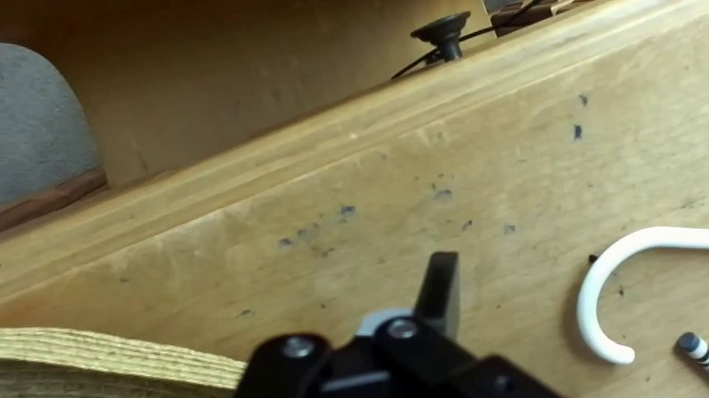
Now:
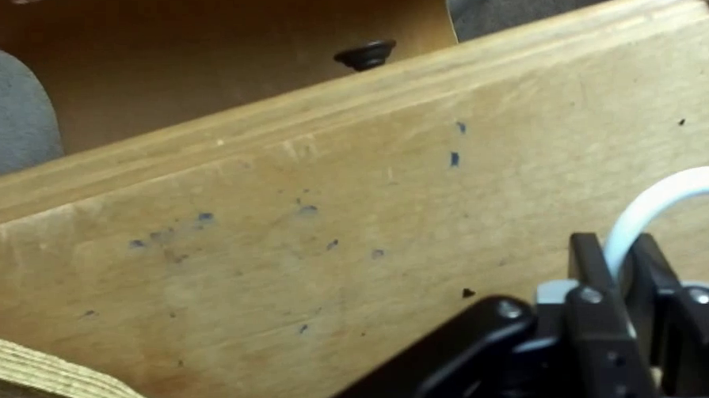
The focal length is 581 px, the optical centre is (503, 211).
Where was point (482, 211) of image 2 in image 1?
[604, 180]
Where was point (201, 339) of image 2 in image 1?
[350, 326]
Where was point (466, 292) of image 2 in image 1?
[591, 257]
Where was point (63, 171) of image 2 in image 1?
[205, 177]
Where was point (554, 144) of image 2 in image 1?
[670, 108]
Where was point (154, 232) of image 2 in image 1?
[300, 229]
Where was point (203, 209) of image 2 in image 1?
[345, 202]
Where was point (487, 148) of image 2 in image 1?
[608, 118]
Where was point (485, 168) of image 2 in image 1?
[606, 138]
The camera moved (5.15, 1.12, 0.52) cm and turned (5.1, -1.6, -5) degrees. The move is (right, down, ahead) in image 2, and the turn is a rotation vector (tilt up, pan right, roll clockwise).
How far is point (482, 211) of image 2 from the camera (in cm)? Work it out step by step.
In image 1: (604, 180)
Lens distortion: small
With the camera's turn undone = (604, 180) rotated by (-5.1, 1.6, 5) degrees = (621, 241)
Parallax in x = 621 - 482 = 139 px
Pixels from centre = 621 - 503 = 118 px
Depth = (focal length × move right - pixels from centre × move ahead) / parallax = (581 × 5.15 - 118 × 0.52) / 139 = (2992.15 - 61.36) / 139 = 2930.79 / 139 = 21.1 cm
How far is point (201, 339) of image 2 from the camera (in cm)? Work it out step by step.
In image 1: (350, 326)
Lens distortion: small
With the camera's turn undone = (350, 326) rotated by (-5.1, 1.6, 5) degrees = (352, 366)
Parallax in x = 352 - 201 = 151 px
Pixels from centre = 352 - 503 = -151 px
Depth = (focal length × move right - pixels from centre × move ahead) / parallax = (581 × 5.15 - (-151) × 0.52) / 151 = (2992.15 - (-78.52)) / 151 = 3070.67 / 151 = 20.3 cm
